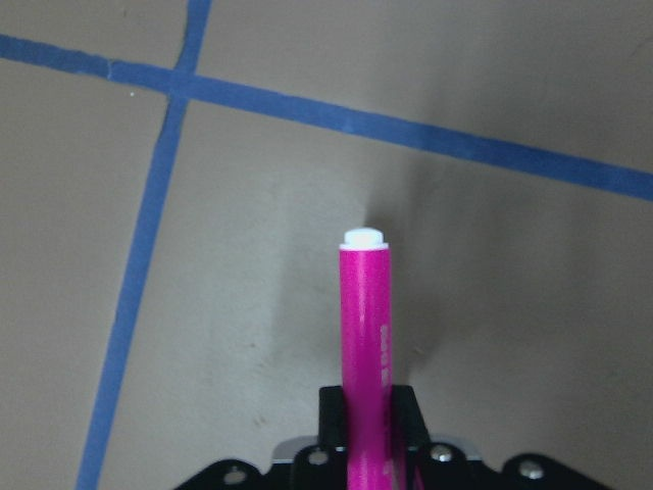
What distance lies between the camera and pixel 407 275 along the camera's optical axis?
0.622 ft

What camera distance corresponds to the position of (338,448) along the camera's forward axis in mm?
121

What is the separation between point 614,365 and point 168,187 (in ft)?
0.63

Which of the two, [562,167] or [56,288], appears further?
[56,288]

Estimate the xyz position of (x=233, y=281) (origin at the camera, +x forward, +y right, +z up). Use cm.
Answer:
(19.6, -4.0, -1.4)

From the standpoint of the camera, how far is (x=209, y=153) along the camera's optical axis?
194 mm

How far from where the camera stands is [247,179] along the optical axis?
0.635ft

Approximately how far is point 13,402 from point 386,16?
228 millimetres

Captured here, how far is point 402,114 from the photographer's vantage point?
0.19 meters

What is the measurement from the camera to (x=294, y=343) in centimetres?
19.5

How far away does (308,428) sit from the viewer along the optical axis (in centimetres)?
19.6

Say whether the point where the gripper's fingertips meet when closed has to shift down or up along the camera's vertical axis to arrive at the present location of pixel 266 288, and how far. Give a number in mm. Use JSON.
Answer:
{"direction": "up", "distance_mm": 40}

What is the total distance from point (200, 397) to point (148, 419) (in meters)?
0.03

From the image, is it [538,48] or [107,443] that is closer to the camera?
[538,48]

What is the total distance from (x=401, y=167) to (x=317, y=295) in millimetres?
61

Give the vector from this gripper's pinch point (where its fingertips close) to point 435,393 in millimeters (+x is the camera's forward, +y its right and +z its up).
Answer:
(31, 30, -2)

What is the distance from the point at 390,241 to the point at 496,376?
0.07m

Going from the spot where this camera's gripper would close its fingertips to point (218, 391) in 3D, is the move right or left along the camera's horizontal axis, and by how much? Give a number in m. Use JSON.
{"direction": "left", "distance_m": 0.059}

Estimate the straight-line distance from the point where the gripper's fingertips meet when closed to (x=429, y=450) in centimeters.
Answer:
4.8

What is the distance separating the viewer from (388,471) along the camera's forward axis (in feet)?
0.49

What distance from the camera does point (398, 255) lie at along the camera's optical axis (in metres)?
0.19

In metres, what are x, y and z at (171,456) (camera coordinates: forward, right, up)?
(0.202, -0.067, -0.090)

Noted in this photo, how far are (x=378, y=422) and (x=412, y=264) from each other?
6.6 centimetres

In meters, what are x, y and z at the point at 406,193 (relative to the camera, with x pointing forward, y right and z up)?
(0.188, 0.031, 0.021)
